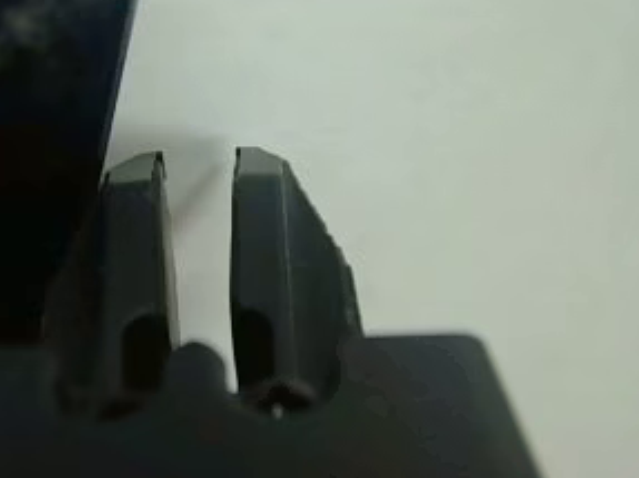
**Let me check the distance from the surface at 18,299 to the surface at 544,12. Give it in centimeters.**
12.0 centimetres

**Quick one: depth of the surface at 584,301 (centimeters)?**
19.2 centimetres

**Depth to the surface at 268,52, please. Give it in centimeters.**
11.7 centimetres

**For the log: distance between the surface at 268,52 and the surface at 497,158 (centimeters)?**
6.4 centimetres

**Estimate the distance from the camera to the surface at 250,259. Give it in centimeters.**
8.3 centimetres

